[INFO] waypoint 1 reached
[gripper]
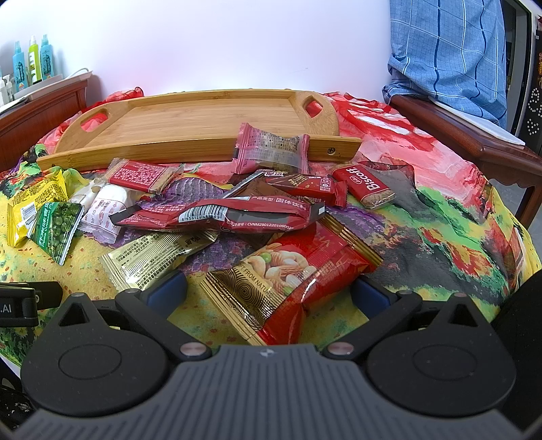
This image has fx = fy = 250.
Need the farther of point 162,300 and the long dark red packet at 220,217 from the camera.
The long dark red packet at 220,217.
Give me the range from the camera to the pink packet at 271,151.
20.7 centimeters.
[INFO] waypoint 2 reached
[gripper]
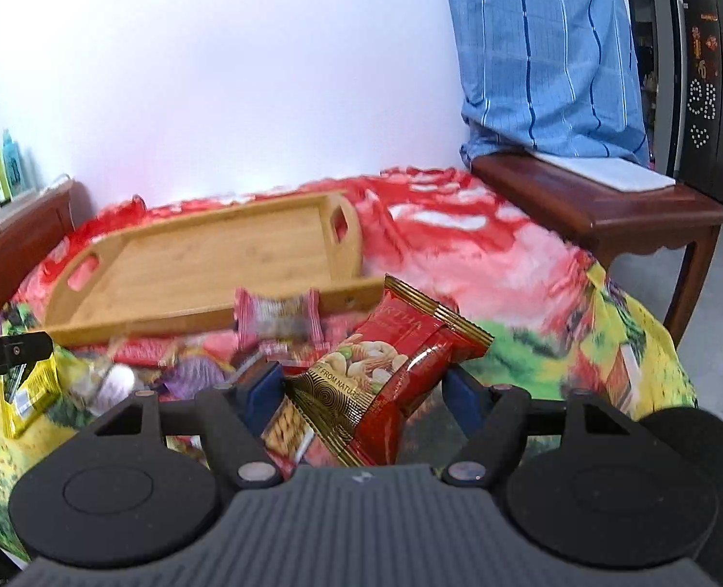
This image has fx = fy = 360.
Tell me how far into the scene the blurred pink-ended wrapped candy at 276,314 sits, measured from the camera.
26.1 centimeters.
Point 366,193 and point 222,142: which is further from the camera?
Point 222,142.
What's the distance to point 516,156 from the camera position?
65.0 centimeters.
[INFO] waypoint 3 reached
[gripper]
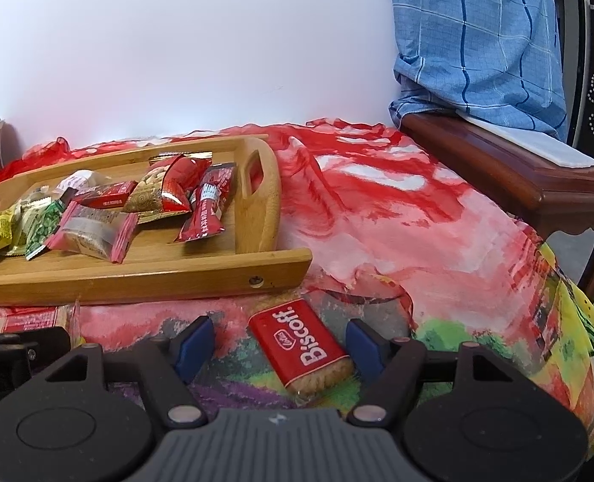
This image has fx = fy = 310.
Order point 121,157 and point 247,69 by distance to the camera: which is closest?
Point 121,157.
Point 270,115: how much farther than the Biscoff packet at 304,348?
48.1 centimeters.
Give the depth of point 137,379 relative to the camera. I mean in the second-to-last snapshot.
23.1 centimeters.
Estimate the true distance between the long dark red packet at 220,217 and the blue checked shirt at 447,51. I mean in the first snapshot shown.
82.4 centimeters.
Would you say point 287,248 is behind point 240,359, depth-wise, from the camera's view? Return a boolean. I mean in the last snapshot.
True
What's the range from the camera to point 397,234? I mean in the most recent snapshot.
23.7 centimeters.
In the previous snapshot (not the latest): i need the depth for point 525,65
58.3 centimeters.
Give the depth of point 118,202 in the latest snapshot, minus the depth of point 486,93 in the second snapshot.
-36.3 centimeters.
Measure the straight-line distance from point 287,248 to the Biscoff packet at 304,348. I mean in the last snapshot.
8.2 centimeters.
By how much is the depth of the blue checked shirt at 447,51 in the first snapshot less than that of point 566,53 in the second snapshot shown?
7.7 centimeters.
